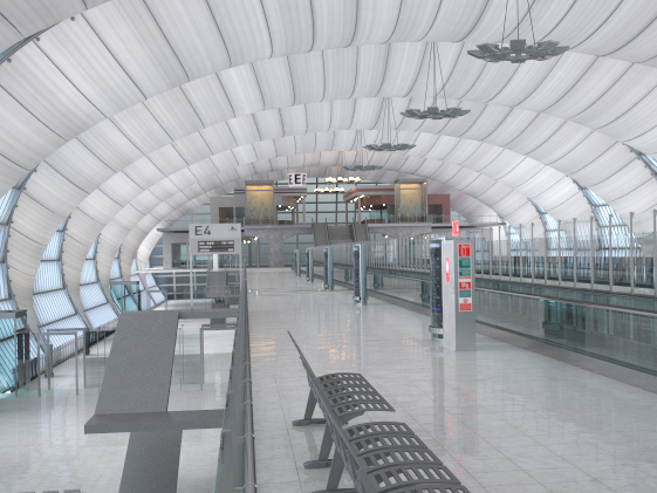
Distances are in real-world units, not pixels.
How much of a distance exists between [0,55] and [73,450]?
51.4 feet

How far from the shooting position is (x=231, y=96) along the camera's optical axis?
63341mm

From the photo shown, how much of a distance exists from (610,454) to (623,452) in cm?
15

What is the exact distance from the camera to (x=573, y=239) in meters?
19.4

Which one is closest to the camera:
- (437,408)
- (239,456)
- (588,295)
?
(239,456)

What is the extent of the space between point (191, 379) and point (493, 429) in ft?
141

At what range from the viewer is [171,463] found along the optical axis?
93.0 ft

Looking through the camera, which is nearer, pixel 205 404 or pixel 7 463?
pixel 7 463

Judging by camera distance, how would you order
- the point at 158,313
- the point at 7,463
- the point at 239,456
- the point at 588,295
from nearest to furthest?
the point at 239,456, the point at 588,295, the point at 158,313, the point at 7,463

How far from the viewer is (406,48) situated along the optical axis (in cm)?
6131

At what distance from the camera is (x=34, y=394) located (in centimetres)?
5075

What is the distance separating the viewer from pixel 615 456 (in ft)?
26.5

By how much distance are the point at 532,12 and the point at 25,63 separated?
21821mm

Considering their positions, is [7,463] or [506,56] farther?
[506,56]

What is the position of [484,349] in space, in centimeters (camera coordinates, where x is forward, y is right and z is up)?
(1699, 257, -170)

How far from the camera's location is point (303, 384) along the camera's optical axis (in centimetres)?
1308

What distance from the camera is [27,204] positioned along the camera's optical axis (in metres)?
62.4

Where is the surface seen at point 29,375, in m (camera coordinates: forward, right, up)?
(50.74, -14.23, -6.17)

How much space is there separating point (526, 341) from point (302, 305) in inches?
658

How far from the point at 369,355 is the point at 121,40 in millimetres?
29684

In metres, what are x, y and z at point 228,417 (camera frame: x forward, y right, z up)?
(4.42, -0.42, -0.72)

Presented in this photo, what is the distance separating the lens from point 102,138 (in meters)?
62.0

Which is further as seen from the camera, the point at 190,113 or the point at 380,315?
the point at 190,113
